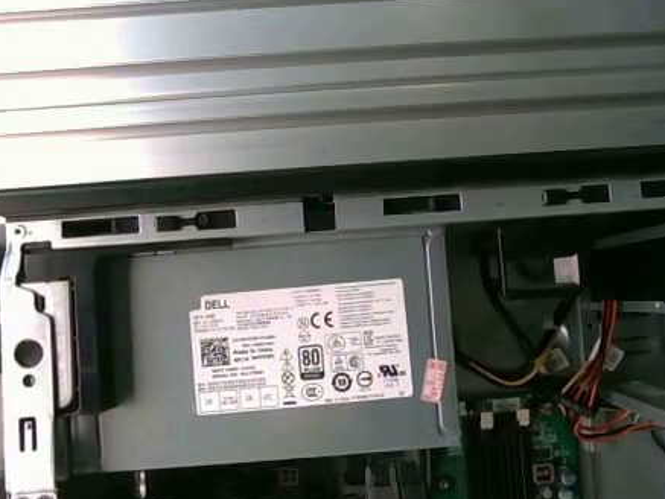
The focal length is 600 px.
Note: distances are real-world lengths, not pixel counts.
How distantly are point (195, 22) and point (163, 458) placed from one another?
0.284 meters

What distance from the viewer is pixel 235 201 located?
0.210 metres

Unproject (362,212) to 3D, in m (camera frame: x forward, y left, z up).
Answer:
(0.209, -0.011, 0.013)

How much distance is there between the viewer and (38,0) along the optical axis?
395mm

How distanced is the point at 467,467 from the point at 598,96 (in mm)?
247

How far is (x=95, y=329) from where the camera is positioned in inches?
8.27

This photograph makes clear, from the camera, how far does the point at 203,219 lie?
21.0 centimetres

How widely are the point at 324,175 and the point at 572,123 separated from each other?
9.36 inches

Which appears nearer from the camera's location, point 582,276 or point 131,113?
point 582,276

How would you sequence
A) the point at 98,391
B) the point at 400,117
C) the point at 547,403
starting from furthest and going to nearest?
the point at 400,117 > the point at 547,403 > the point at 98,391

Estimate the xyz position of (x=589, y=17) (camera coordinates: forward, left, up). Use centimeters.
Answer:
(38.4, -16.7, 15.1)

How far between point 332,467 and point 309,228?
187mm

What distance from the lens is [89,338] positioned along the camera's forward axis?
0.683ft

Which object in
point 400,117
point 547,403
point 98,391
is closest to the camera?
point 98,391

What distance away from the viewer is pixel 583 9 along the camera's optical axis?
38.5 centimetres

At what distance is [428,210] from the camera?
209mm

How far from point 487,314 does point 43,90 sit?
314mm

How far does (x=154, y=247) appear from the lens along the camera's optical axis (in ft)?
0.709

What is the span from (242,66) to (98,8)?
0.332 ft

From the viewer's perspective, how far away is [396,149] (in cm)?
38.1

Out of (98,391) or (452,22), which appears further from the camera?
(452,22)

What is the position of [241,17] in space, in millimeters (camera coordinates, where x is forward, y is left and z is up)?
(391, 58, 149)
